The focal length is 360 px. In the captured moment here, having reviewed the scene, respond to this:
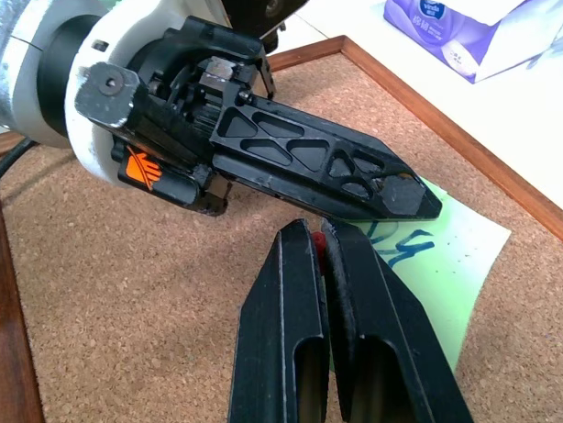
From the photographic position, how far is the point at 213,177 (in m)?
0.118

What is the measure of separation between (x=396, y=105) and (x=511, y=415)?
0.652 ft

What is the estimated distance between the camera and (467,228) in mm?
116

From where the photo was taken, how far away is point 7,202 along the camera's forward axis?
0.197 m

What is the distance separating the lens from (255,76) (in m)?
0.122

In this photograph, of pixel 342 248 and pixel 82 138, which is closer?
pixel 342 248

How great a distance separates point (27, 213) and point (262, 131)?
0.155m

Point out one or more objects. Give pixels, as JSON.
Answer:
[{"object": "red pushpin", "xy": [315, 239]}]

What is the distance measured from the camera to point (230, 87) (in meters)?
0.116

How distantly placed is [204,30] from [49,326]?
0.141 m

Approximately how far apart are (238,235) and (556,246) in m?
0.173

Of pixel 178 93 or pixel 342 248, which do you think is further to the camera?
pixel 178 93

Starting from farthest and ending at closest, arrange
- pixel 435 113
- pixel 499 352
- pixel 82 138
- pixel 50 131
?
pixel 435 113 → pixel 499 352 → pixel 50 131 → pixel 82 138

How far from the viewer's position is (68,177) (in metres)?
0.209

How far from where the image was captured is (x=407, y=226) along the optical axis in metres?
0.118

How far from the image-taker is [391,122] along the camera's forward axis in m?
0.253

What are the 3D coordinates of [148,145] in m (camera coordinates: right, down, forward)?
(-0.034, -0.017, 0.093)

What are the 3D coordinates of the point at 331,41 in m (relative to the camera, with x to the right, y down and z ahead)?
(0.042, -0.143, 0.306)
